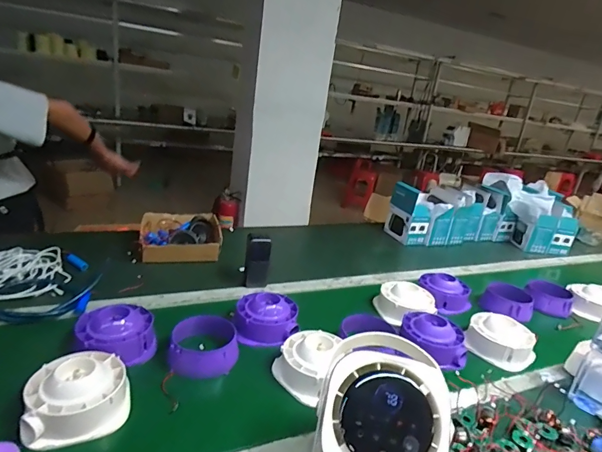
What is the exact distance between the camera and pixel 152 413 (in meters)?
0.592

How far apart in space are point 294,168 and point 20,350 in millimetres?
1876

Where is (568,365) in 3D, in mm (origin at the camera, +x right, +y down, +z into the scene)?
(533, 277, 775)

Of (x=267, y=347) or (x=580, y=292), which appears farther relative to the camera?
(x=580, y=292)

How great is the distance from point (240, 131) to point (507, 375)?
6.217ft

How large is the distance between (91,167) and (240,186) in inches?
33.14

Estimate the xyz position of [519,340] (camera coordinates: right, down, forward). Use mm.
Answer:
(451, 236, 803)

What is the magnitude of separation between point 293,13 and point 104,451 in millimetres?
1939

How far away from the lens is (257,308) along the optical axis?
0.793 meters

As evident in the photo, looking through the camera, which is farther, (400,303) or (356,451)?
(400,303)

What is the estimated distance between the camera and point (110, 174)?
2411 mm

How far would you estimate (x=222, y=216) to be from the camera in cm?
235.1

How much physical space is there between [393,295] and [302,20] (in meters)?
1.590

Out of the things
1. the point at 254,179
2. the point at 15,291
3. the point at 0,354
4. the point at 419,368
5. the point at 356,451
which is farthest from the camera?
the point at 254,179

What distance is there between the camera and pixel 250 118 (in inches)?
86.29

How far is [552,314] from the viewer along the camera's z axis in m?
1.000

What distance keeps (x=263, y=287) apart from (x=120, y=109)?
85.08 inches

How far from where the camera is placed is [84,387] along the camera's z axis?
0.550 m

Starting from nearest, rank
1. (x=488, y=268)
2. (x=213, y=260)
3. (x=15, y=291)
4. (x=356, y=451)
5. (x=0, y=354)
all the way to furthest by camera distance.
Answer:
(x=356, y=451), (x=0, y=354), (x=15, y=291), (x=213, y=260), (x=488, y=268)

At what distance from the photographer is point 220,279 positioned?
39.73 inches

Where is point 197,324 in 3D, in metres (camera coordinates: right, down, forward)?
(-0.189, 0.180, 0.706)

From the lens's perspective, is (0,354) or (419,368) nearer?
(419,368)

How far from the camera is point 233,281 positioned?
964 millimetres
